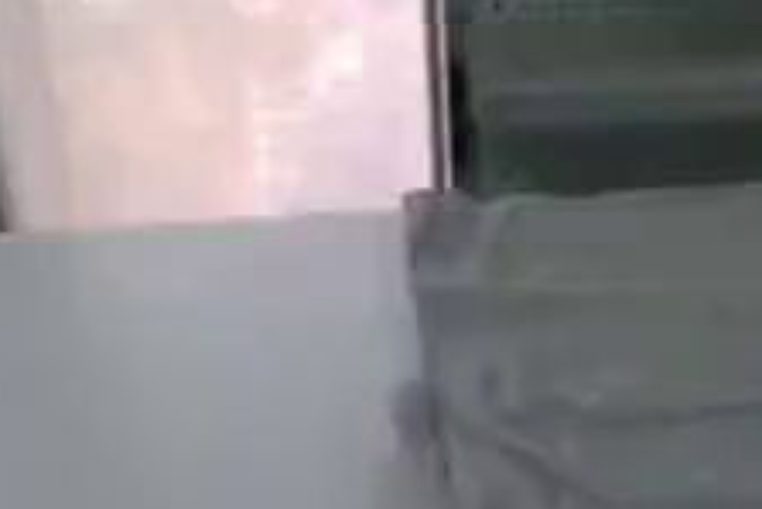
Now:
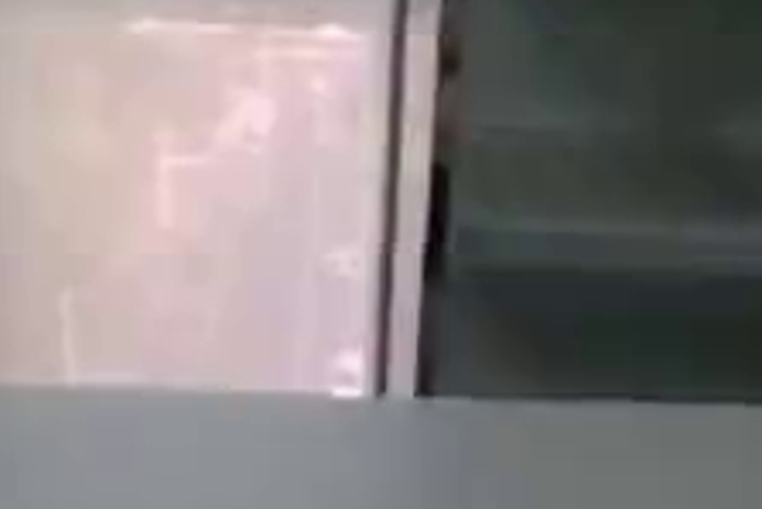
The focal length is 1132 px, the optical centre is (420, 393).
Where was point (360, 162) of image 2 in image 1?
[410, 63]
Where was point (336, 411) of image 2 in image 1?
[311, 226]
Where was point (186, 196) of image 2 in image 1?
[245, 116]
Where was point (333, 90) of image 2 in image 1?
out of view
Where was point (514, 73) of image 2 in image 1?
out of view
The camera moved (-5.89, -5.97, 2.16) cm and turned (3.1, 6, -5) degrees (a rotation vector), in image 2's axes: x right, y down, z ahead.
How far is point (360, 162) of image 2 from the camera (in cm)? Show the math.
In image 1: (410, 63)
Lens distortion: small
Without the rotation = (410, 63) rotated by (-3.1, -6, 5) degrees = (318, 122)
Parallax in x = 318 - 360 = -42 px
Pixels from centre = 318 - 420 = -102 px
Depth = (focal length * move right - pixels from centre * move ahead) / parallax = (1132 * (-5.89) - (-102) * 2.16) / (-42) = (-6667.48 - (-220.32)) / (-42) = -6447.16 / (-42) = 153.5 cm
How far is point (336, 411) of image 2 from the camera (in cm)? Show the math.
In image 1: (311, 226)
Lens distortion: small
Without the rotation = (311, 226) rotated by (-3.1, -6, 5) degrees = (204, 272)
Parallax in y = 272 - 411 = -139 px
Pixels from centre = 272 - 393 = -121 px
Depth = (focal length * move down - pixels from centre * move ahead) / parallax = (1132 * (-5.97) - (-121) * 2.16) / (-139) = (-6758.04 - (-261.36)) / (-139) = -6496.68 / (-139) = 46.7 cm
